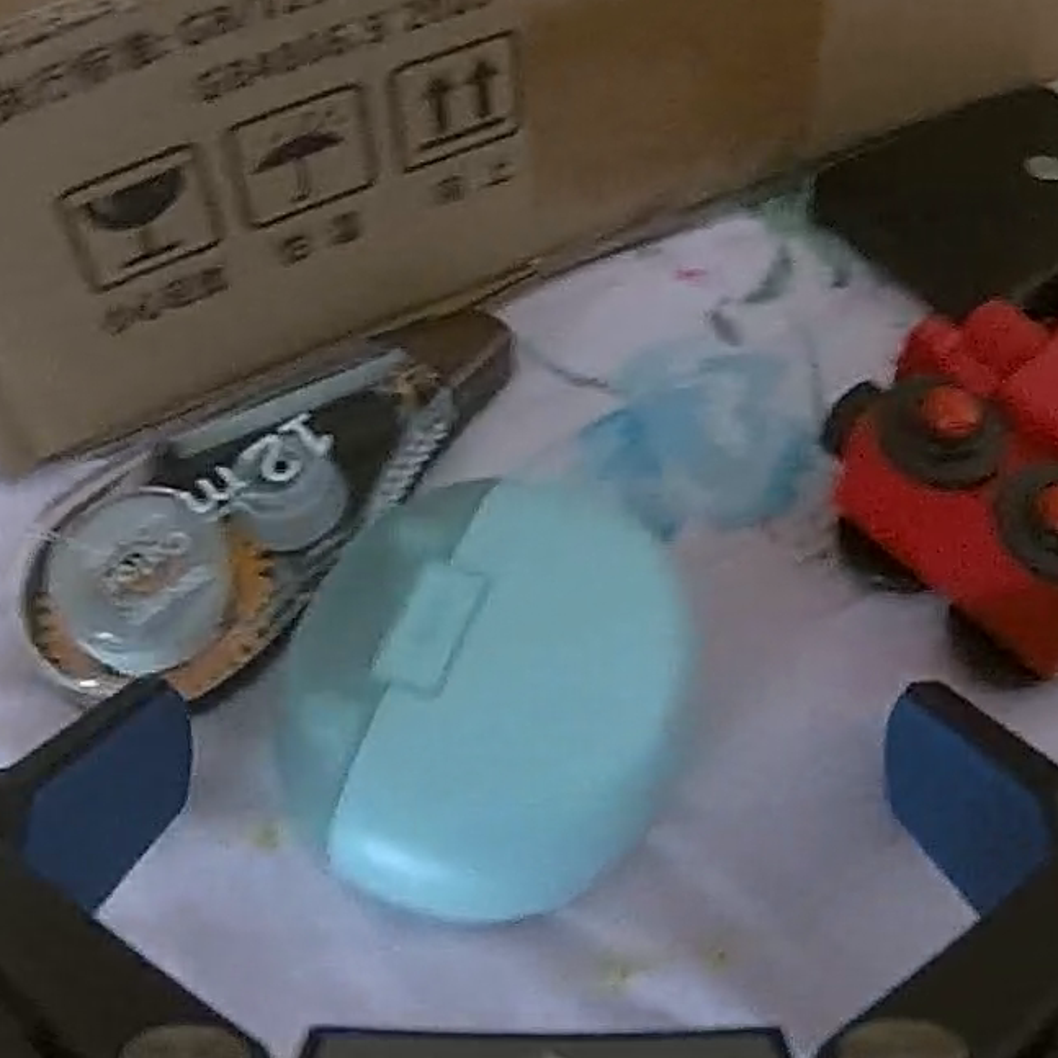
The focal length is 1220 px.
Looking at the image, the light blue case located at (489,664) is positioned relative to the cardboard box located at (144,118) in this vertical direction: down.
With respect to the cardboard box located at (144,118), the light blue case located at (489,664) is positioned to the right in the frame.
